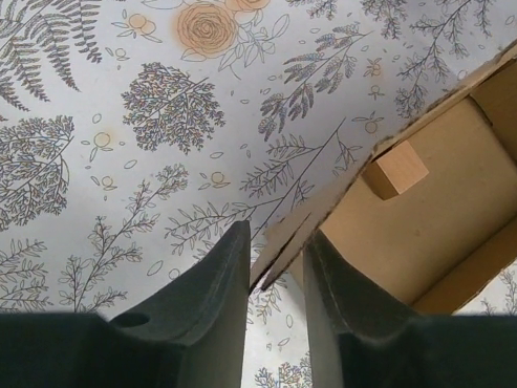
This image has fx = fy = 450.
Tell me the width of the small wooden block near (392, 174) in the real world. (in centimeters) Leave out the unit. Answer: 2.4
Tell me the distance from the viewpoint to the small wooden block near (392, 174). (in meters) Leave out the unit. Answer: 0.267
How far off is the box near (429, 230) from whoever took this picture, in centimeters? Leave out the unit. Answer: 29.4
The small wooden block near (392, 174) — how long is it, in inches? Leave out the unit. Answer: 1.4
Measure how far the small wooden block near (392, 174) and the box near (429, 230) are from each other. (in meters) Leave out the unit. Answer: 0.055
